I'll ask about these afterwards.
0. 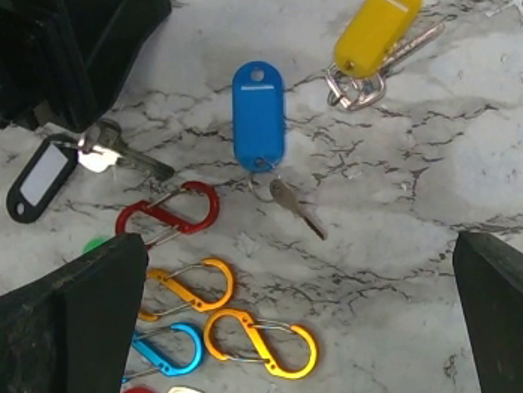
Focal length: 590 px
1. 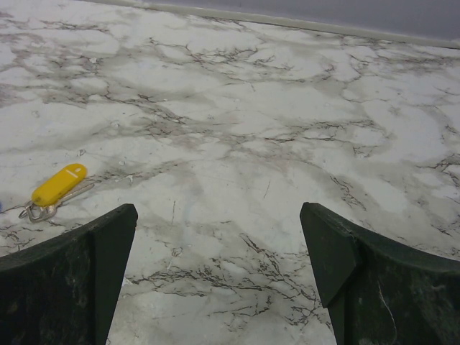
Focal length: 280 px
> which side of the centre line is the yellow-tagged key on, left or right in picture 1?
left
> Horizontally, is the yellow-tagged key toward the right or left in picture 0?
right
